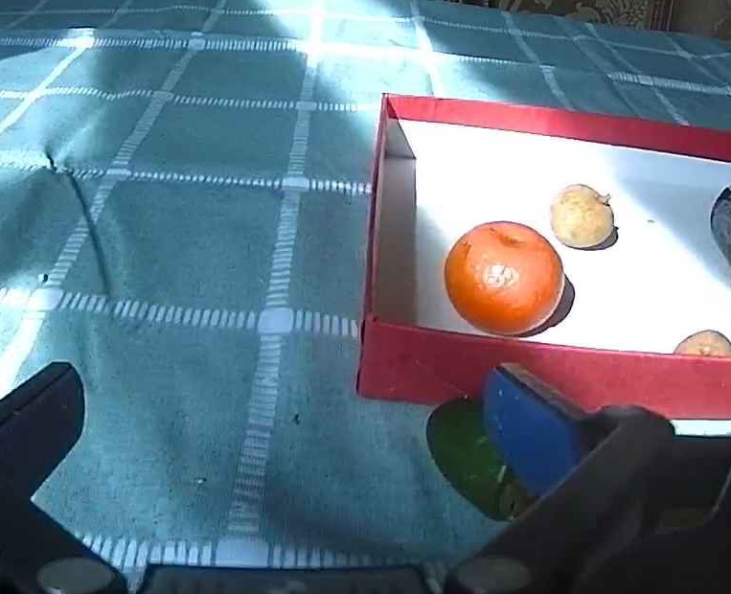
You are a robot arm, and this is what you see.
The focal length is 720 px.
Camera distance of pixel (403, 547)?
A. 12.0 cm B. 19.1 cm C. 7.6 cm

B

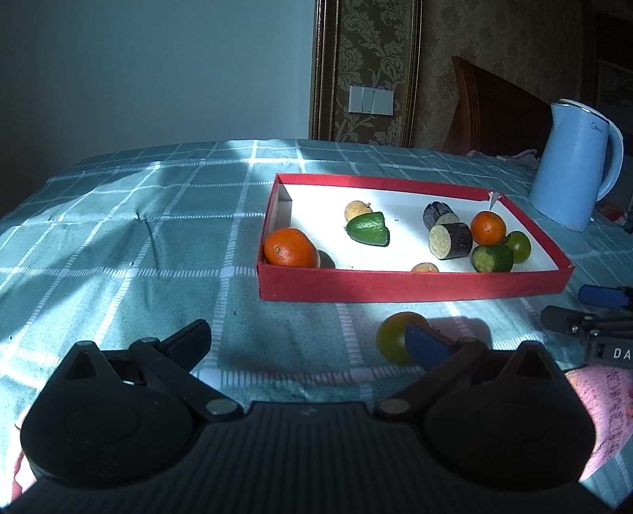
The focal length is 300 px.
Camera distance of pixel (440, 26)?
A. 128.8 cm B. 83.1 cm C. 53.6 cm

B

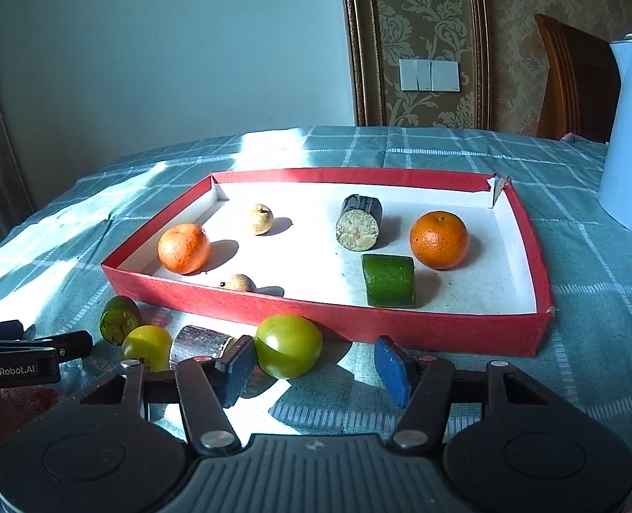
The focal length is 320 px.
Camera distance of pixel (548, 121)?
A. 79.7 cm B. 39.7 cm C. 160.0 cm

A

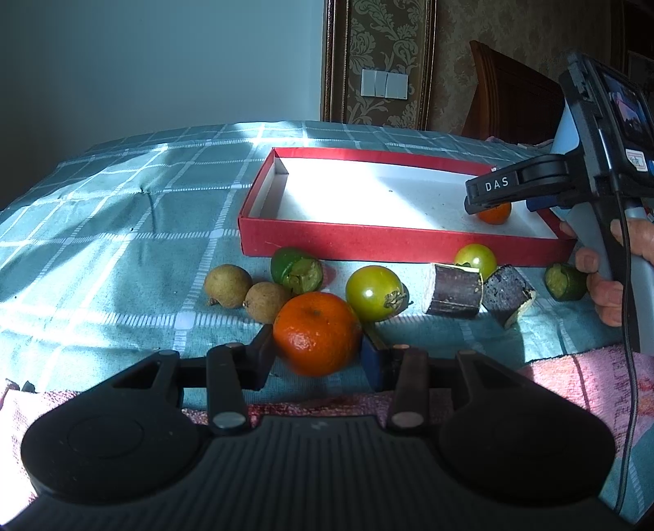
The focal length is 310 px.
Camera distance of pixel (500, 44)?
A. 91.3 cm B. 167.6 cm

A

